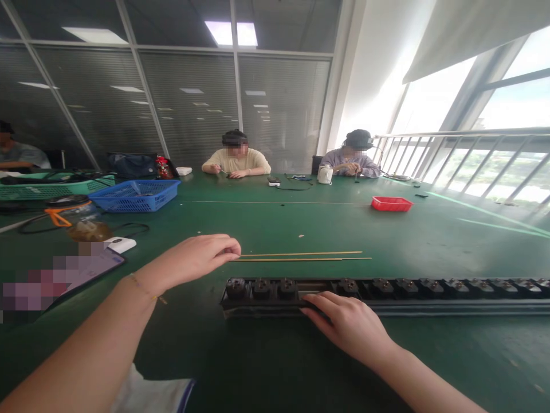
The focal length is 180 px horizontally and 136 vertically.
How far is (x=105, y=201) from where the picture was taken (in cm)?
74.1

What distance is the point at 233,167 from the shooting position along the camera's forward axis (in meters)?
1.702

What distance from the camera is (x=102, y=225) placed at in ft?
1.658

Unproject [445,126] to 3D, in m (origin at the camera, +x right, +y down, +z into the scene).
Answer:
(1.533, -0.952, 1.610)

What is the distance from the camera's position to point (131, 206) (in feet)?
2.381

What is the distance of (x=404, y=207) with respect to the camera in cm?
79.5

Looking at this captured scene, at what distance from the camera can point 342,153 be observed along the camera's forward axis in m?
1.577

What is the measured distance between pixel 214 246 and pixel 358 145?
1515 millimetres

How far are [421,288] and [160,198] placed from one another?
1.366 meters

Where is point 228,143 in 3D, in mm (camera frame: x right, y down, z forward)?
(-364, -666, 1444)

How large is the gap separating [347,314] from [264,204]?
2.186 ft

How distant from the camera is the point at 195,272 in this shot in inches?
8.59

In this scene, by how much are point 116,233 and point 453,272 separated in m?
1.494

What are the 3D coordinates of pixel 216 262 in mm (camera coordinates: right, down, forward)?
(-81, 102, 249)

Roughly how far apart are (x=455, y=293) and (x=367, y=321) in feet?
3.616

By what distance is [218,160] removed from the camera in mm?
1663

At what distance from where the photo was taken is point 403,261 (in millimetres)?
902
